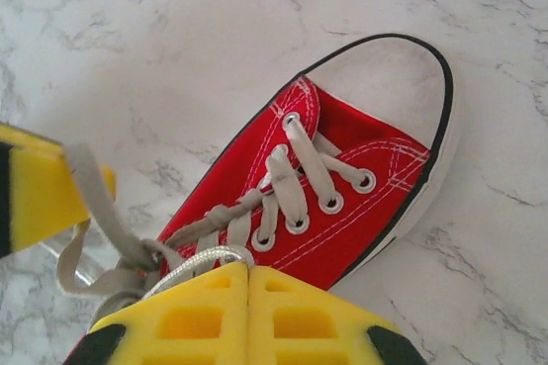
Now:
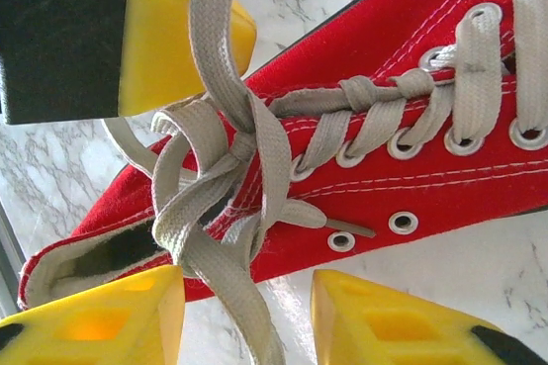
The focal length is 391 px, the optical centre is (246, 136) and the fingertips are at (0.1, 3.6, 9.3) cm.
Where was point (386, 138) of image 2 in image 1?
[246, 239]
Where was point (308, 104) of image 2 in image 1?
[190, 235]
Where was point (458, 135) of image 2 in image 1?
[291, 220]
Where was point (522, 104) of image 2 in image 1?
[316, 188]
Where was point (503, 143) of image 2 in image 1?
[320, 215]
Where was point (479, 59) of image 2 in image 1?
[281, 172]
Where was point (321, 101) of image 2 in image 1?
[198, 230]
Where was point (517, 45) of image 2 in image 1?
[299, 159]
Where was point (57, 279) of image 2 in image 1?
out of view
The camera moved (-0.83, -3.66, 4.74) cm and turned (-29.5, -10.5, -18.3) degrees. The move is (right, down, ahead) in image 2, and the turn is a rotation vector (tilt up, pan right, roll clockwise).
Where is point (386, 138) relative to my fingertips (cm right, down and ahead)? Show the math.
Match in image 1: (246, 239)
Lens distortion: small
Without the rotation = (246, 239) rotated by (29.5, 10.5, 18.3) degrees = (319, 43)
Shift in y = 43 - 138 = -95 px
Pixels from centre = 43 - 136 = -93 px
Depth = (focal length × move down - pixels from centre × move ahead) / shift = (391 × (-3.66) - (-93) × 4.74) / (-95) = (-1431.06 - (-440.82)) / (-95) = -990.24 / (-95) = 10.4 cm
Right of the camera = (x - centre x) × depth / focal length = (386 - 246) × 10.4 / 391 = 3.7 cm
Down from the camera = (y - centre y) × depth / focal length = (138 - 136) × 10.4 / 391 = 0.1 cm
From the fingertips = (right, down, depth) - fingertips = (3.7, 0.1, 10.4) - (0.1, 3.6, 9.3) = (3.6, -3.5, 1.1) cm
Between the fingers? no
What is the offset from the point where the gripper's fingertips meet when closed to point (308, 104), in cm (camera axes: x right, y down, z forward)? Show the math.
Match in image 1: (190, 235)
Lens distortion: small
Without the rotation = (190, 235) rotated by (29.5, 10.5, 18.3) degrees = (267, 21)
Shift in y = 21 - 104 = -83 px
Pixels from centre = 21 - 136 = -115 px
Depth = (focal length × move down - pixels from centre × move ahead) / shift = (391 × (-3.66) - (-115) × 4.74) / (-83) = (-1431.06 - (-545.1)) / (-83) = -885.96 / (-83) = 10.7 cm
Right of the camera = (x - centre x) × depth / focal length = (308 - 246) × 10.7 / 391 = 1.7 cm
Down from the camera = (y - centre y) × depth / focal length = (104 - 136) × 10.7 / 391 = -0.9 cm
From the fingertips = (right, down, depth) - fingertips = (1.7, -0.9, 10.7) - (0.1, 3.6, 9.3) = (1.6, -4.5, 1.4) cm
Between the fingers? no
